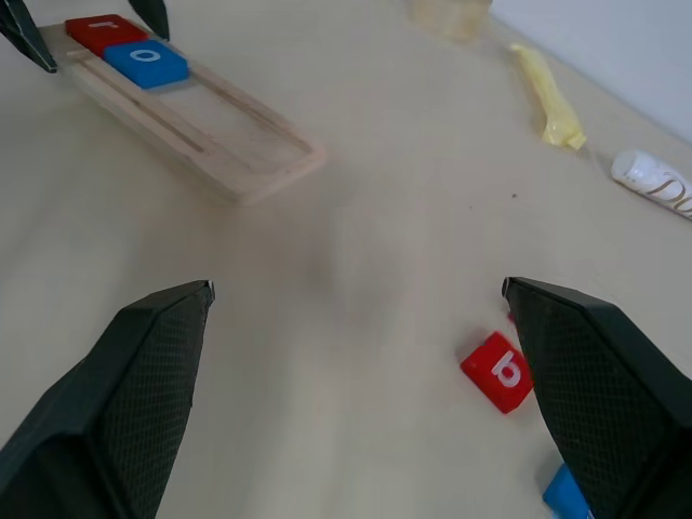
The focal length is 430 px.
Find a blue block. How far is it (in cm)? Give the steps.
Position in the image: (147, 64)
Endpoints: (117, 69), (183, 58)
Apparent span = √((183 - 117)² + (69 - 58)²) = 67 px
Physical span ≈ 4.3 cm
Distance from the camera = focal length × physical span / apparent span = 430 × 4.3 / 67 = 27.6 cm
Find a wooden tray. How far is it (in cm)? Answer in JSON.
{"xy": [267, 157], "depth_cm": 28.2}
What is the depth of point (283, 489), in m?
0.16
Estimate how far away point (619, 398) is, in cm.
6.4
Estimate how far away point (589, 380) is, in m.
0.07
